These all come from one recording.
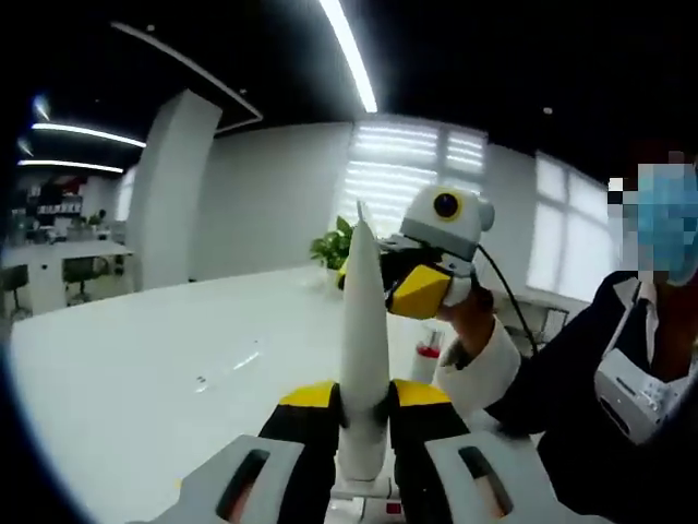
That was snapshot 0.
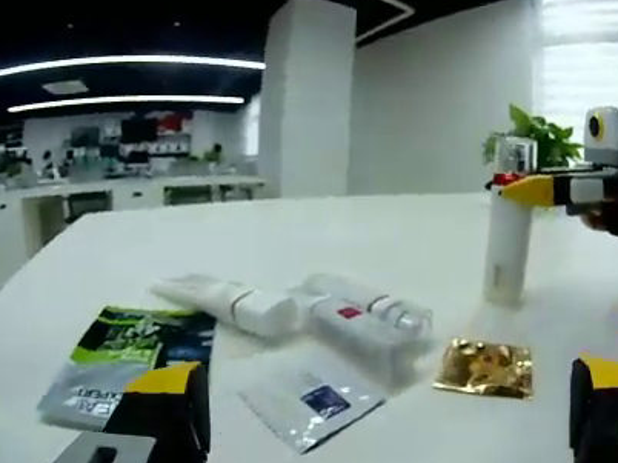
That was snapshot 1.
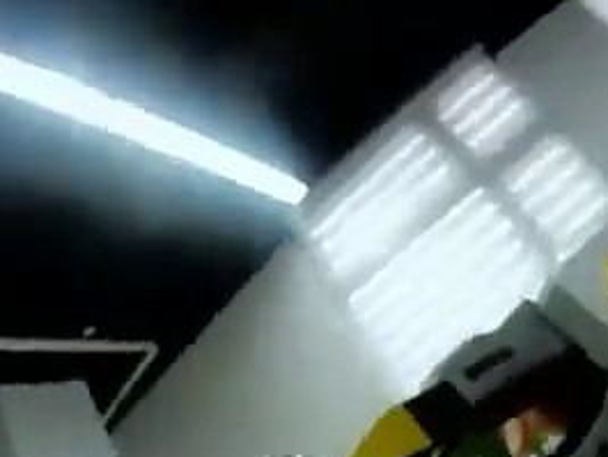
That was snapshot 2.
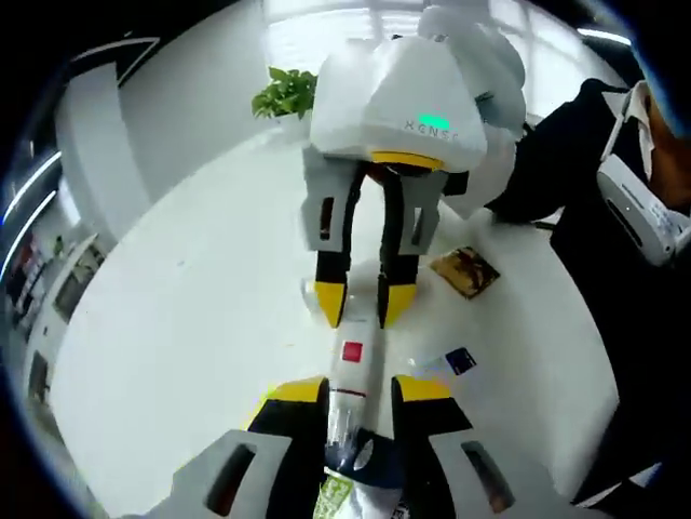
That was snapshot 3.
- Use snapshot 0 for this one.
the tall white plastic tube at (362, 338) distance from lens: 0.09 meters
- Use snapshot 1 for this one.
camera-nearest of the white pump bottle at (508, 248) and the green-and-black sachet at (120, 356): the green-and-black sachet
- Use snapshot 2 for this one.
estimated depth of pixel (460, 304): 2.55 meters
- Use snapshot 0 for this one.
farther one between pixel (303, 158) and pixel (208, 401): pixel (303, 158)
